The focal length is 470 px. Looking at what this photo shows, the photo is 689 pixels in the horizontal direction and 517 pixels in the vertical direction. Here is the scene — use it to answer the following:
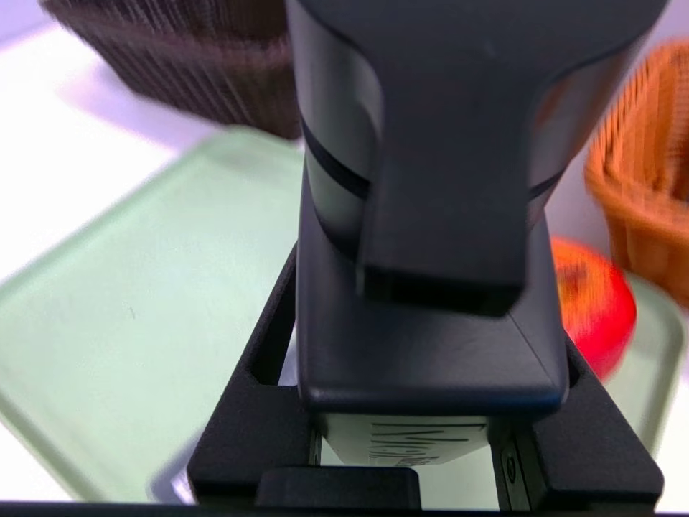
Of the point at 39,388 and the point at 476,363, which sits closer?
the point at 476,363

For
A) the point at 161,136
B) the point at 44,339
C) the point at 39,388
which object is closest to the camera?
the point at 39,388

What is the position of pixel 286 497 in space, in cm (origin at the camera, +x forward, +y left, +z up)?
(6.3, 0.8, -3.2)

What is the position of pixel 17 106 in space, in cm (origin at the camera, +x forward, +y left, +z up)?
(51.5, 35.8, 16.6)

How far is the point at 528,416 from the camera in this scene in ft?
0.22

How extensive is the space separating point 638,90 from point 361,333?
0.30 meters

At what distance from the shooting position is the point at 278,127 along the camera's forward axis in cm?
39.8

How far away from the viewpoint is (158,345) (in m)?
0.29

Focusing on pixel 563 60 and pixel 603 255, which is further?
pixel 603 255

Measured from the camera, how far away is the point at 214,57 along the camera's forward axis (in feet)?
1.08

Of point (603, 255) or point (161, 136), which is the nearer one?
point (603, 255)

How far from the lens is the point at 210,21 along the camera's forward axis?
21.78 inches

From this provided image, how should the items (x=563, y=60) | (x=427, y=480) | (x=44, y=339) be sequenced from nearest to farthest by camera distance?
(x=563, y=60)
(x=427, y=480)
(x=44, y=339)

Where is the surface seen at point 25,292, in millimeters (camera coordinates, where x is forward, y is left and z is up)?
(327, 222, -24)

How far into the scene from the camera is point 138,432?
251mm

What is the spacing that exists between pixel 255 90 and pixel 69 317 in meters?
0.20

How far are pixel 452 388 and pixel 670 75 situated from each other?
347mm

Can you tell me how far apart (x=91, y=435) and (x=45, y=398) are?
0.04 meters

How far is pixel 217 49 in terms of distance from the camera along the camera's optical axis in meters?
0.33

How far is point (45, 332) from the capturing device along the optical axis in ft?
0.99

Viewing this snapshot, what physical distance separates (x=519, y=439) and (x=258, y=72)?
0.31 metres

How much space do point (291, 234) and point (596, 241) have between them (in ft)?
0.70

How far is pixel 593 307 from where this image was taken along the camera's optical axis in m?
0.20
